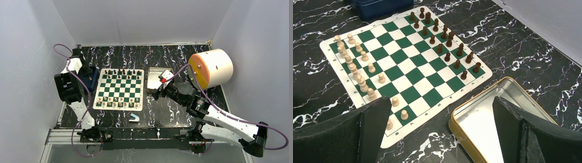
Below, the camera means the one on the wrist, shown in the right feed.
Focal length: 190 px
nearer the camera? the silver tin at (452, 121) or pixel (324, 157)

Pixel (324, 157).

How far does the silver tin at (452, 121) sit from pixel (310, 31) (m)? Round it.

Around 0.45m.

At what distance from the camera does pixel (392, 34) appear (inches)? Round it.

Around 21in.

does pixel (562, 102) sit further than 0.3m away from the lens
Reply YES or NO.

YES.

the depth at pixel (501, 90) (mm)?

Around 468mm.

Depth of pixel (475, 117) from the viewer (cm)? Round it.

Around 43cm.

